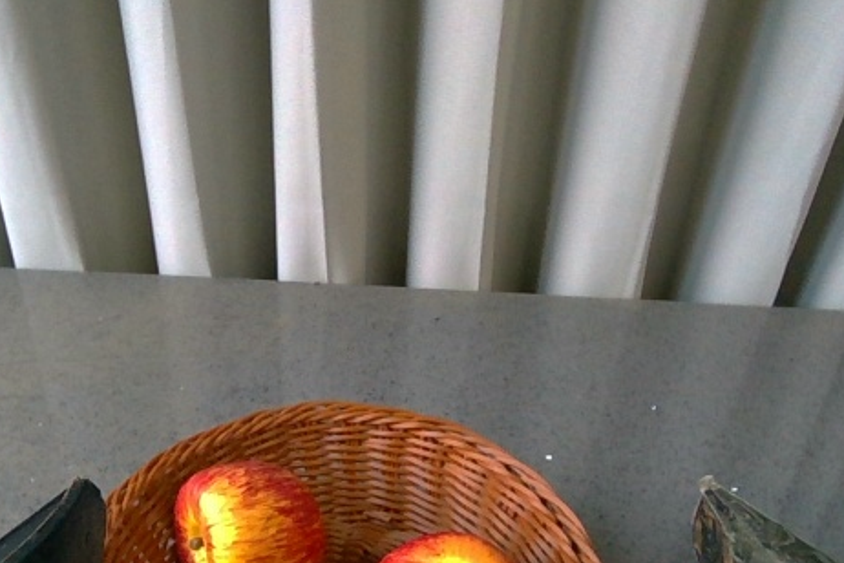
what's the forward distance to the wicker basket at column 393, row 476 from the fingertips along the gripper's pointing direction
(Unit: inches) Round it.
9 inches

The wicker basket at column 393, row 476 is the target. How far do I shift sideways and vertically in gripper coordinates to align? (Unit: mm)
Right by 29 millimeters, down by 187 millimeters

